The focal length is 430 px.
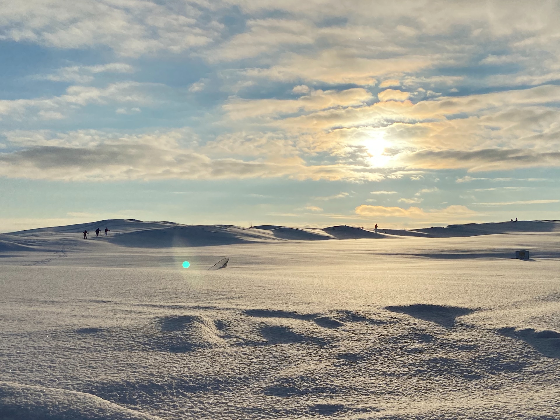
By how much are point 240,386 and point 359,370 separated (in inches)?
45.0

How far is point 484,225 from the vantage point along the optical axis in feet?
173

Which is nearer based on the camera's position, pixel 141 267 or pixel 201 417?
pixel 201 417

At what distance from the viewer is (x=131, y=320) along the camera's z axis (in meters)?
5.55

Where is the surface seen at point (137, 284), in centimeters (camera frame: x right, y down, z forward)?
(-292, 153, 884)

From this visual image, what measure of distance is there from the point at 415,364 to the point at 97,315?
13.7 feet

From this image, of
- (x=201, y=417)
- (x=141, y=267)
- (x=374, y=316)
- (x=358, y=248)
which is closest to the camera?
(x=201, y=417)

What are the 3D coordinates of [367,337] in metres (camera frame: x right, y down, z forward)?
(0.98, 1.43, 4.86)

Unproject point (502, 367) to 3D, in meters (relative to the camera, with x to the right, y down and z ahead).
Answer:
(2.12, 1.50, 4.12)

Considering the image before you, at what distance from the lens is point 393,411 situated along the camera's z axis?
3.30 metres

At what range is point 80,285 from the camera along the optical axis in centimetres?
864

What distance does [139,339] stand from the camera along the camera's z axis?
4809 millimetres

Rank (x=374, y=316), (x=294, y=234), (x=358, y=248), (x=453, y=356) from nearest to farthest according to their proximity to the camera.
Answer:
(x=453, y=356)
(x=374, y=316)
(x=358, y=248)
(x=294, y=234)

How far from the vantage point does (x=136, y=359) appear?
14.0 feet

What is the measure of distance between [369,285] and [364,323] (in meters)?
3.15

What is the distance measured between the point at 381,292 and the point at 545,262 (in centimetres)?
896

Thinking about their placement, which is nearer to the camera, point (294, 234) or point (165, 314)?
point (165, 314)

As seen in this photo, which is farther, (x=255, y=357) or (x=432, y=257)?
(x=432, y=257)

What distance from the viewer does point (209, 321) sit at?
5.36m

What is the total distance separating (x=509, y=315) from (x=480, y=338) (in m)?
1.05

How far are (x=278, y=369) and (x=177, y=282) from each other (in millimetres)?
5630

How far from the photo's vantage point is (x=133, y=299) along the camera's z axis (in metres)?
7.18

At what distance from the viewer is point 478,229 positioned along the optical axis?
49.4 m
